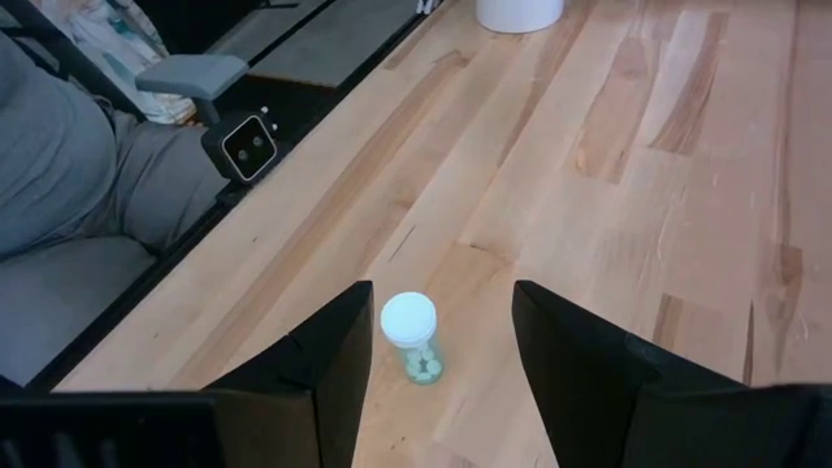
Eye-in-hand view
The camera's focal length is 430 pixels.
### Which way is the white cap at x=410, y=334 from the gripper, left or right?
left

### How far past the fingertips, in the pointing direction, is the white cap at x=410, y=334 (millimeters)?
71 mm

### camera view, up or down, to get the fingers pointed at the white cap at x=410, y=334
down

